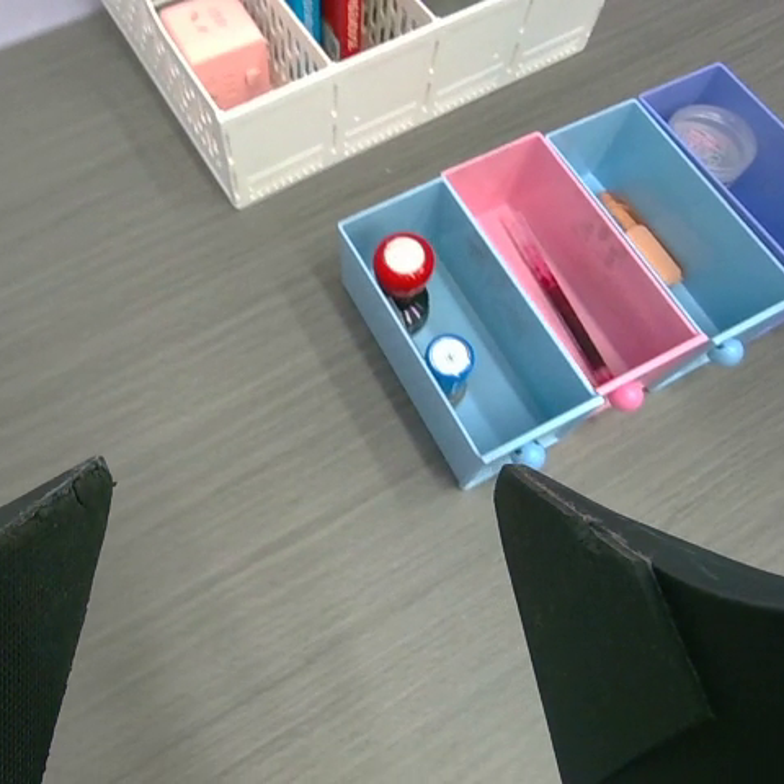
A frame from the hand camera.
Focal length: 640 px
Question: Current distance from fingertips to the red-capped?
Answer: About 242 millimetres.

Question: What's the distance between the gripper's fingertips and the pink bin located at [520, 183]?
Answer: Estimated at 362 millimetres.

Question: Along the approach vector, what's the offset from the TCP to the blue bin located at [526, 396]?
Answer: Close to 179 millimetres.

